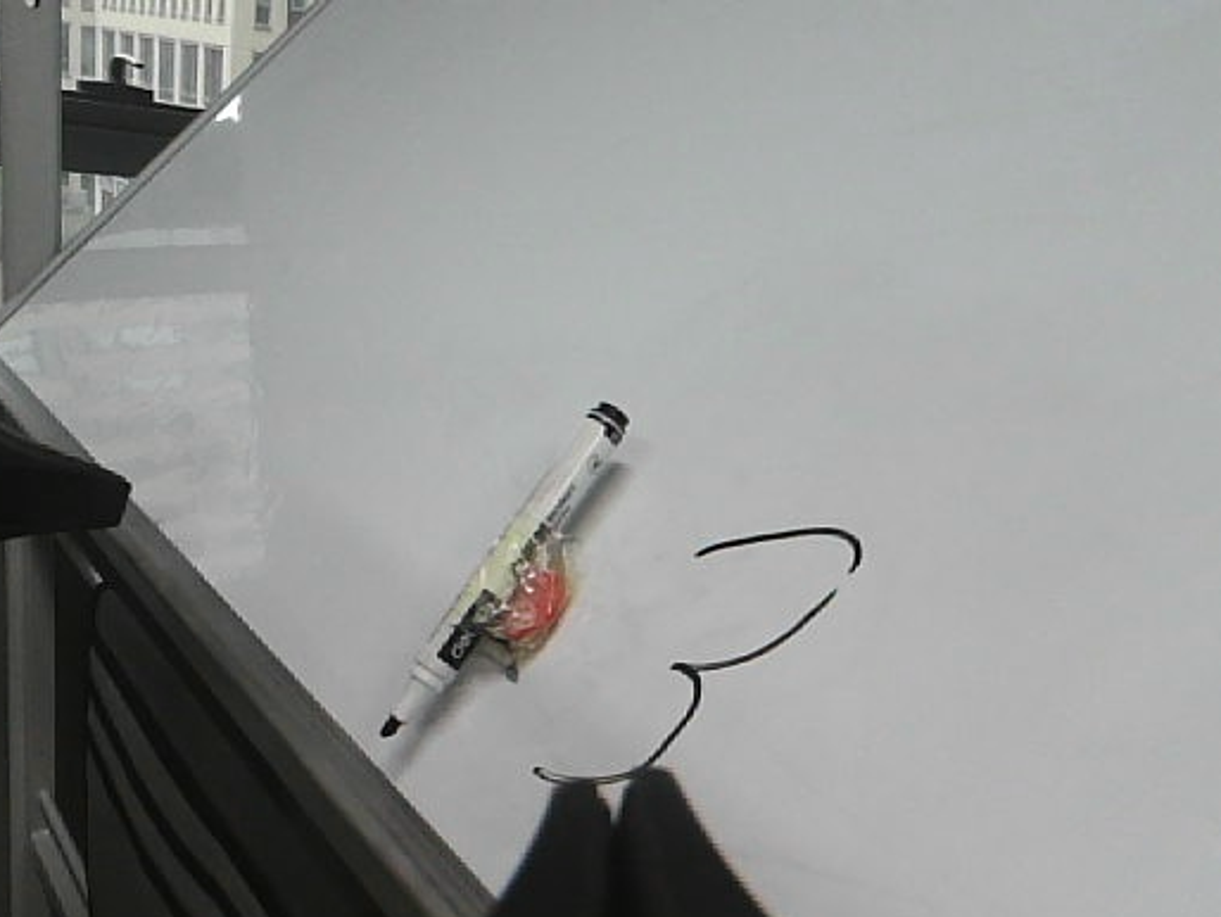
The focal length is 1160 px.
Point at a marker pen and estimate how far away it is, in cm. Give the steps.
Position in the image: (566, 485)
Edges: (385, 735), (619, 408)
Span in the image = √((619 − 385)² + (735 − 408)²) = 402 px
Physical span ≈ 14.0 cm
Depth = focal length × physical span ÷ span in the image = 1160 × 14.0 ÷ 402 = 40.4 cm
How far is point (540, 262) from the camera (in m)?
0.54
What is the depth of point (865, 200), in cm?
44.4
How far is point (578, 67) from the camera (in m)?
0.62
